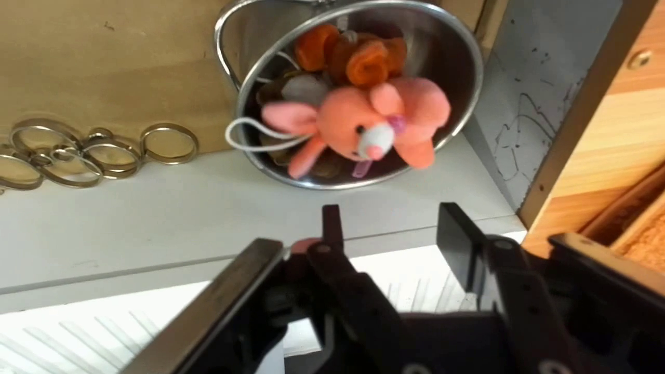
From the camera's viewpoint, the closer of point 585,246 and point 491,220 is point 585,246.
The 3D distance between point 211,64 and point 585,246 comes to 18.8 cm.
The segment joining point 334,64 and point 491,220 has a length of 11.9 cm.
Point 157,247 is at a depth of 20.8 cm.
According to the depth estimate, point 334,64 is 17.6 cm from the camera.
